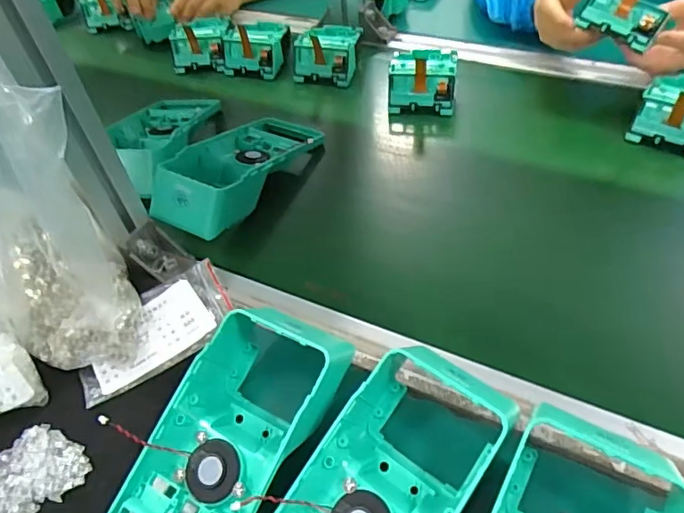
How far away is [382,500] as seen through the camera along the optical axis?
0.28m

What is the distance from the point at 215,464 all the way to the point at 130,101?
1.655ft

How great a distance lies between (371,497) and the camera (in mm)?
286

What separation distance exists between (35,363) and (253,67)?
0.45 m

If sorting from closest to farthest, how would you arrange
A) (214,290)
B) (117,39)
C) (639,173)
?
(214,290)
(639,173)
(117,39)

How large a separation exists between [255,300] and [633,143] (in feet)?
1.34

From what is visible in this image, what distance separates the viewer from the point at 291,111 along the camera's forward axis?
603mm

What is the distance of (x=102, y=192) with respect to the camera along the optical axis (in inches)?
15.41

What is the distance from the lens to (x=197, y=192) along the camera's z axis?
1.468ft

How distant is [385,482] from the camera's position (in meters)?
0.30

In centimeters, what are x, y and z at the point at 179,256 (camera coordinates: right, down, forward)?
(-14.2, 0.0, 44.7)

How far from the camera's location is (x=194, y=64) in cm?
68.8

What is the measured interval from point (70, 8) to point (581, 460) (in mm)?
970

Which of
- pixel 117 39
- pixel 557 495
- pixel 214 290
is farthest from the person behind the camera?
pixel 117 39

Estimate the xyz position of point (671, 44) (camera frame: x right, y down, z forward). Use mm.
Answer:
(331, -212, 512)

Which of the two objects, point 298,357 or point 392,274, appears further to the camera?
point 392,274

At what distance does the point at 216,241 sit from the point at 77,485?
0.22 m

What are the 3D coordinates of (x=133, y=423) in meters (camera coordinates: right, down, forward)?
(-0.148, 0.118, 0.360)

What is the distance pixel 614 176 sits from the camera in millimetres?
491

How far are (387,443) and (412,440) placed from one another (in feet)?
0.06

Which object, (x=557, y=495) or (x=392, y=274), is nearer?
(x=557, y=495)

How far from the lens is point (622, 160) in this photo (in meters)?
0.51
